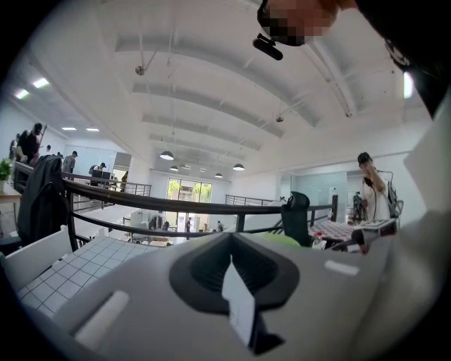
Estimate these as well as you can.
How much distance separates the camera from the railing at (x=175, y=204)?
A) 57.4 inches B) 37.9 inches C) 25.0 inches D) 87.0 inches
C) 25.0 inches
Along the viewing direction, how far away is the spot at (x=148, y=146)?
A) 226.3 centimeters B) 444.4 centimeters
B) 444.4 centimeters
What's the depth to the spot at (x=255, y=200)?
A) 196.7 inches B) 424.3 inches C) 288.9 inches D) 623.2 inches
A) 196.7 inches
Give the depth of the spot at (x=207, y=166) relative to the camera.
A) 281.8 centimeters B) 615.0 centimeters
B) 615.0 centimeters
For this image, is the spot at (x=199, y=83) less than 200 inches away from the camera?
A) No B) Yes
B) Yes
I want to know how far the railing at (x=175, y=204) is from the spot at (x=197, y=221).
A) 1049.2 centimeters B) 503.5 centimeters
B) 503.5 centimeters
